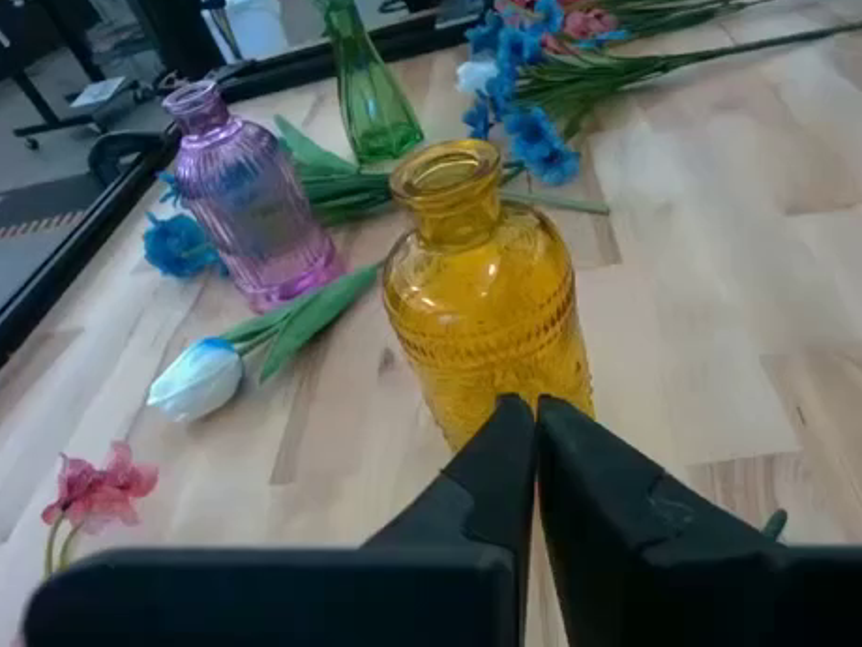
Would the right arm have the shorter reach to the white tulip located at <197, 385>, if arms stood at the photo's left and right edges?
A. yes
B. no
B.
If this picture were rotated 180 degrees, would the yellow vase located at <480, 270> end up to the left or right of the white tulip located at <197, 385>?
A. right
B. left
B.
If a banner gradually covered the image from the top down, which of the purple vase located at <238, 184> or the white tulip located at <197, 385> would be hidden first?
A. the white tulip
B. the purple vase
B.
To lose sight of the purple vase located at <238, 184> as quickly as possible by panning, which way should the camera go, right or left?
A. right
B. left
A.
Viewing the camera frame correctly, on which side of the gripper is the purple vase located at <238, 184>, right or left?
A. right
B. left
B.
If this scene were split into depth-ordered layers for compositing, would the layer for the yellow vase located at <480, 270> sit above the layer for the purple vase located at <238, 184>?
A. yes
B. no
A.
